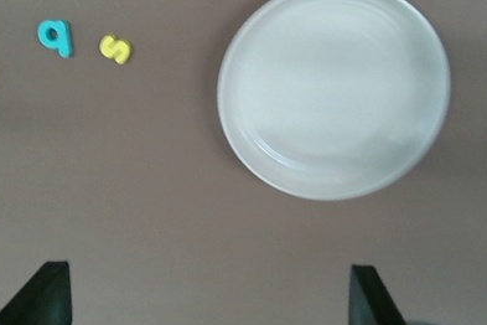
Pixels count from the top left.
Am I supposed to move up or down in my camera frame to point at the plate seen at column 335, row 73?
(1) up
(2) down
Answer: 1
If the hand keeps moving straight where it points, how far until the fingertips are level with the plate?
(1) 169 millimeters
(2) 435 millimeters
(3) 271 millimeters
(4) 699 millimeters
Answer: 3
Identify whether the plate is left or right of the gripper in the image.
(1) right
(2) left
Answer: 1
